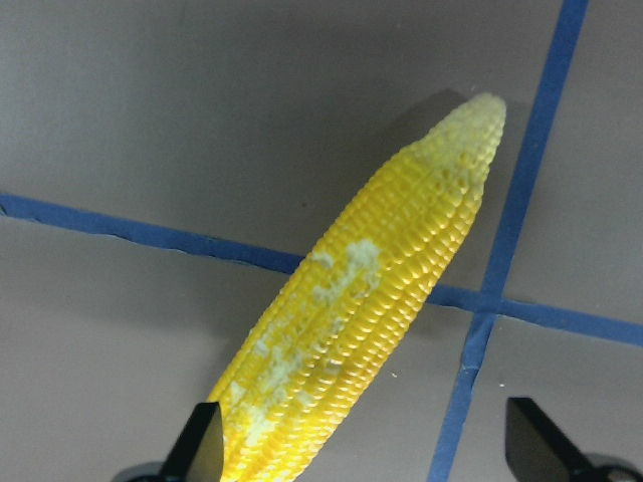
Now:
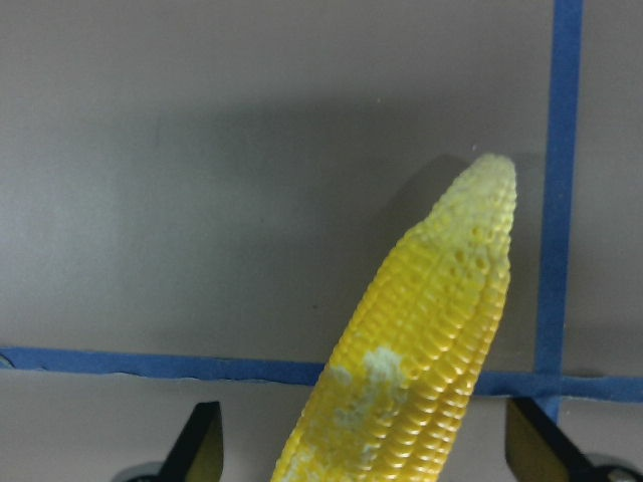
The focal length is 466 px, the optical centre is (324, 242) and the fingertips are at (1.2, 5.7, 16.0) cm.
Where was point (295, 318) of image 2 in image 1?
[284, 212]
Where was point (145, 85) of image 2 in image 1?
out of view
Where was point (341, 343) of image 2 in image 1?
[326, 236]
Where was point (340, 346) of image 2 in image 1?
[325, 238]
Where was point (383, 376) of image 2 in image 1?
[361, 264]
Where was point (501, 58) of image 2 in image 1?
[514, 10]
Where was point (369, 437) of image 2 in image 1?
[340, 311]
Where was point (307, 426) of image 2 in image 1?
[287, 299]
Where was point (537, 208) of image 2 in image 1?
[514, 151]
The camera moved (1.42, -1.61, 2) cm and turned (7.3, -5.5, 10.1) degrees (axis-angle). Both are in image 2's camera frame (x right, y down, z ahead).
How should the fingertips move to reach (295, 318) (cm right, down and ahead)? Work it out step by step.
Same point in image 1: (284, 212)
Lens distortion: small
With the camera's turn undone = (284, 212) rotated by (-7.3, 5.5, -10.1) degrees = (329, 275)
Shift in y = 275 - 318 = -43 px
Pixels from centre = 275 - 242 = 33 px
Depth = (focal length * move down - pixels from centre * move ahead) / shift = (466 * (-1.61) - 33 * 2) / (-43) = (-750.26 - 66) / (-43) = -816.26 / (-43) = 19.0 cm
Right of the camera = (x - centre x) * depth / focal length = (295 - 324) * 19.0 / 466 = -1.2 cm
Down from the camera = (y - centre y) * depth / focal length = (318 - 242) * 19.0 / 466 = 3.1 cm
From the fingertips = (right, down, depth) - fingertips = (-1.2, 3.1, 19.0) - (1.2, 5.7, 16.0) = (-2.4, -2.6, 3.0) cm
Is that point where the fingertips would close? no
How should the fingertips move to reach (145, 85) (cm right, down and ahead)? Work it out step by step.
Same point in image 1: out of view, so can't triangulate
Estimated depth ≈ 18.4 cm
Right of the camera = (x - centre x) * depth / focal length = (145 - 324) * 18.4 / 466 = -7.1 cm
Down from the camera = (y - centre y) * depth / focal length = (85 - 242) * 18.4 / 466 = -6.2 cm
From the fingertips = (right, down, depth) - fingertips = (-7.1, -6.2, 18.4) - (1.2, 5.7, 16.0) = (-8.3, -11.9, 2.4) cm
Is that point where the fingertips would close? no
